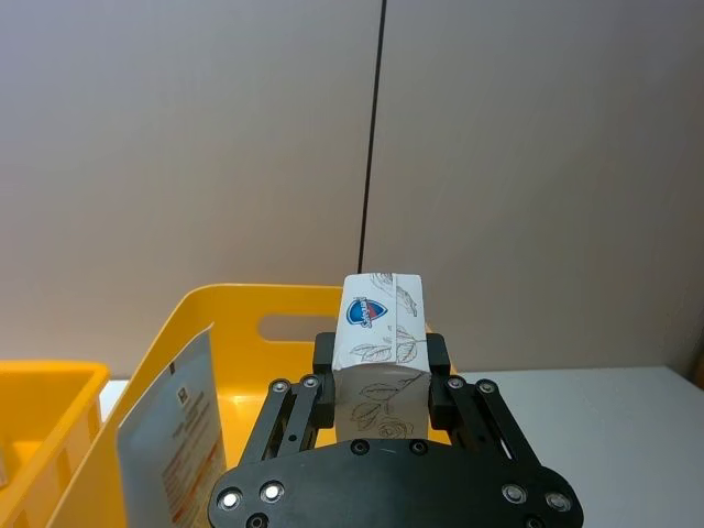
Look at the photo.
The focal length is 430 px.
[request] How far away does point (275, 261) sit from the point where this was shot? No need to be exact.
[reply] 0.43 m
[request] How far away does point (167, 452) sit from the point where this was shot? No need to be exact.
[reply] 0.16 m
[request] How much farther into the scene does point (596, 393) lie than point (50, 459)? No need to be exact.
[reply] 0.23 m
[request] How far back from the lens is the small white carton located at (382, 329)? No need to be exact.
[reply] 0.16 m
[request] Give me the range from the camera to point (653, 223). No need to be exact.
[reply] 0.47 m
[request] Is the gap between the camera and point (321, 246) smaller than 0.2 m?
[reply] no
[request] What distance separates point (543, 153) from the camera? No need to be exact.
[reply] 0.43 m
